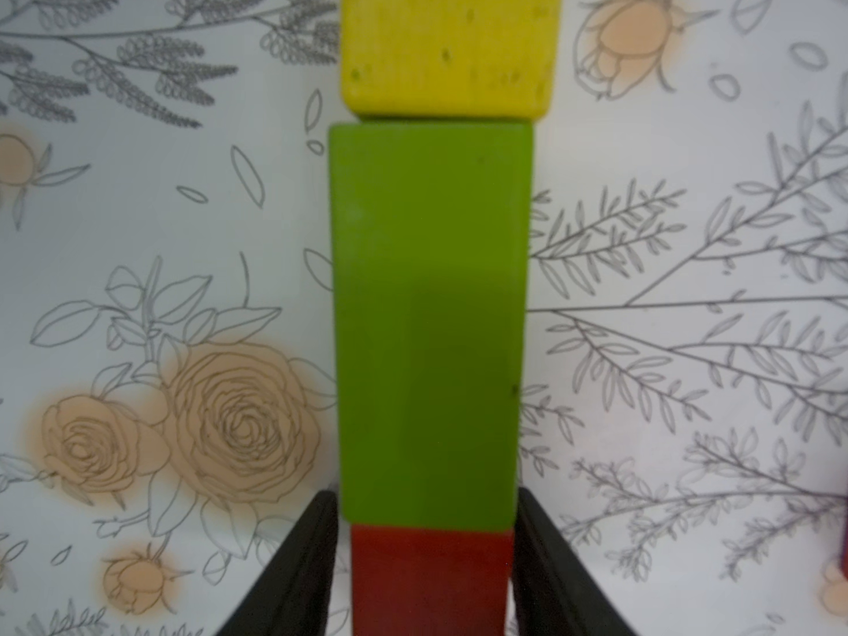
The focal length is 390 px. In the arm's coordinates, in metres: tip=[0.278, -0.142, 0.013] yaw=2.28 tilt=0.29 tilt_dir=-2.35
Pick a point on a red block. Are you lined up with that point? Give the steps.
Red block: at (430, 580)
Going straight down, the gripper lands at: (416, 506)
Offset right in the picture ~ 0.003 m
Offset up in the picture ~ 0.002 m
Picture right, in the arm's axes = (cos(yaw), sin(yaw)) = (cos(2.28), sin(2.28)) = (-0.651, 0.759)
Picture up, in the arm's axes = (-sin(yaw), cos(yaw)) = (-0.759, -0.651)
Move = offset right * picture right + offset up * picture up = 0.003 * (-0.651, 0.759) + 0.002 * (-0.759, -0.651) = (-0.003, 0.001) m
Target = tip + move = (0.278, -0.142) + (-0.003, 0.001) = (0.275, -0.141) m
Distance to move = sqrt((-0.003)**2 + 0.001**2) = 0.003 m
Lined up (within 0.02 m)? 0.003 < 0.02, so yes
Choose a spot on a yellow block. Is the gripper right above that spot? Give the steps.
Yellow block: at (447, 26)
Going straight down, the gripper lands at: (416, 506)
Offset right in the picture ~ 0.005 m
Offset up in the picture ~ 0.089 m
Picture right, in the arm's axes = (cos(yaw), sin(yaw)) = (cos(2.28), sin(2.28)) = (-0.651, 0.759)
Picture up, in the arm's axes = (-sin(yaw), cos(yaw)) = (-0.759, -0.651)
Move = offset right * picture right + offset up * picture up = 0.005 * (-0.651, 0.759) + 0.089 * (-0.759, -0.651) = (-0.071, -0.054) m
Target = tip + move = (0.278, -0.142) + (-0.071, -0.054) = (0.207, -0.196) m
Distance to move = sqrt((-0.071)**2 + (-0.054)**2) = 0.089 m
Lined up (within 0.02 m)? 0.089 >= 0.02, so no
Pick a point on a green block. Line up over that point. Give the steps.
Green block: at (430, 326)
Going straight down, the gripper lands at: (416, 506)
Offset right in the picture ~ 0.003 m
Offset up in the picture ~ 0.050 m
Picture right, in the arm's axes = (cos(yaw), sin(yaw)) = (cos(2.28), sin(2.28)) = (-0.651, 0.759)
Picture up, in the arm's axes = (-sin(yaw), cos(yaw)) = (-0.759, -0.651)
Move = offset right * picture right + offset up * picture up = 0.003 * (-0.651, 0.759) + 0.050 * (-0.759, -0.651) = (-0.040, -0.030) m
Target = tip + move = (0.278, -0.142) + (-0.040, -0.030) = (0.238, -0.172) m
Distance to move = sqrt((-0.040)**2 + (-0.030)**2) = 0.050 m
Lined up already (within 0.02 m)? 0.050 >= 0.02, so no
